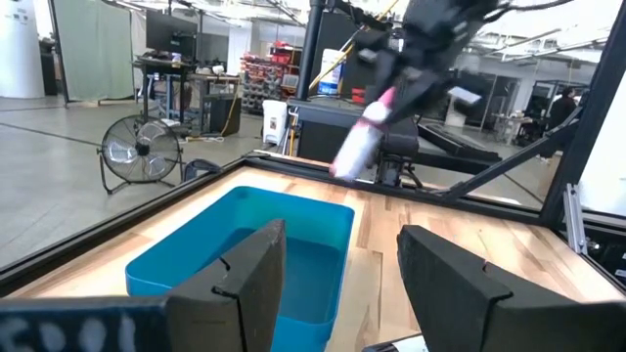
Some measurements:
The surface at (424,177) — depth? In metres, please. 0.86 m
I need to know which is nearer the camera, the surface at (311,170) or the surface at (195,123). The surface at (311,170)
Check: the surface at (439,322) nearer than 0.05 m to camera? No
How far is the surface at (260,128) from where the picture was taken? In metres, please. 3.92 m
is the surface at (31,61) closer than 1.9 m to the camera No
